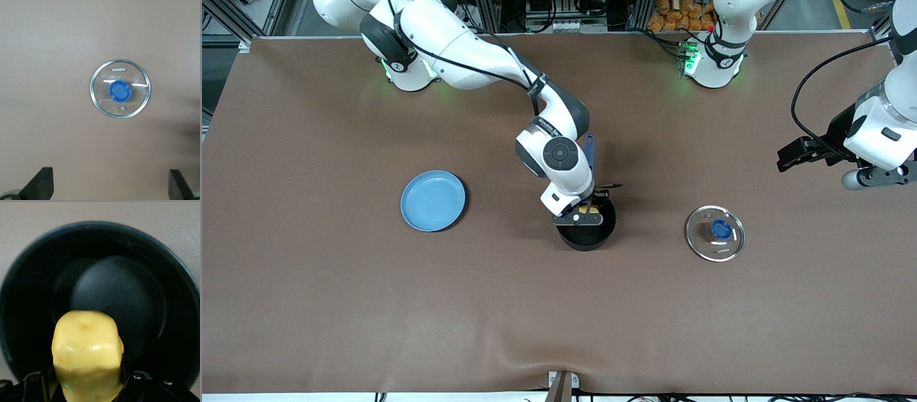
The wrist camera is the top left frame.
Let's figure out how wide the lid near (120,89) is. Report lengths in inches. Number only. 6.8
